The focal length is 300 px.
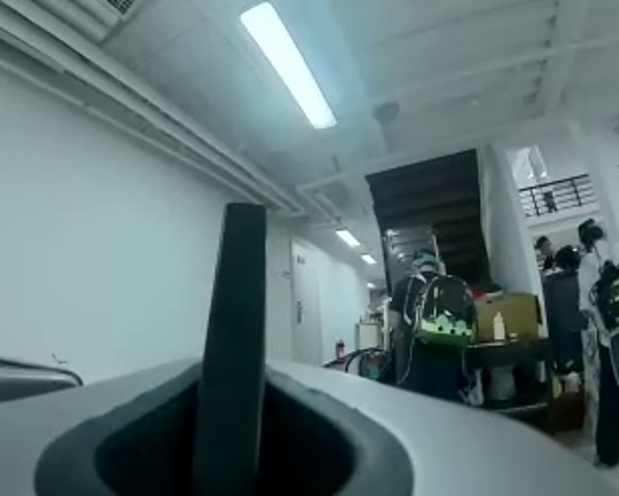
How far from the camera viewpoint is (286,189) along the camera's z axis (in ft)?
11.65

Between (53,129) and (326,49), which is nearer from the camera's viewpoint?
(53,129)

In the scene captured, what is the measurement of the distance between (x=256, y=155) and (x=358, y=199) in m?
1.75

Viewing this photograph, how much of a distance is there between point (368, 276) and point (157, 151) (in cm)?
647.2

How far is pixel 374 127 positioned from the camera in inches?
104.41

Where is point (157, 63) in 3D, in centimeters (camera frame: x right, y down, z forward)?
(-101.0, -130.1, 169.5)

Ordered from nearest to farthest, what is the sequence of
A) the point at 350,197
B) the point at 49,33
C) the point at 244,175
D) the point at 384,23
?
the point at 49,33, the point at 384,23, the point at 244,175, the point at 350,197

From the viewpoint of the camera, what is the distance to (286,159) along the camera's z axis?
3.27 meters

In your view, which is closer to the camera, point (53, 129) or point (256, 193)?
point (53, 129)

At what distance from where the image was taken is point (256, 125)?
2.59 metres

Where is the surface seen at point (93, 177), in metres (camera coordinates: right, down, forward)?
(-1.397, -0.448, 1.613)

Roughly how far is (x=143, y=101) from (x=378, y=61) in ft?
5.68

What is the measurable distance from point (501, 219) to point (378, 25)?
94.78 inches

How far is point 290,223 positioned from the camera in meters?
4.66

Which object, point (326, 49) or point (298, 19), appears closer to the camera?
point (298, 19)

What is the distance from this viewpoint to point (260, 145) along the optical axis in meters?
2.94

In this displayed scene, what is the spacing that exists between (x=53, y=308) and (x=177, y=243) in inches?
44.91

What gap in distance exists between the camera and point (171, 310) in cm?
213.3

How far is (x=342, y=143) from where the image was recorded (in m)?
3.05

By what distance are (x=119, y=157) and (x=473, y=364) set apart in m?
2.89

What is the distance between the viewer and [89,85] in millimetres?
1511

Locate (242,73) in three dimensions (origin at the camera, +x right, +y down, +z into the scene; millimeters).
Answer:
(-445, -1276, 1953)

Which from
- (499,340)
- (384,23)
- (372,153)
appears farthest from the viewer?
(372,153)
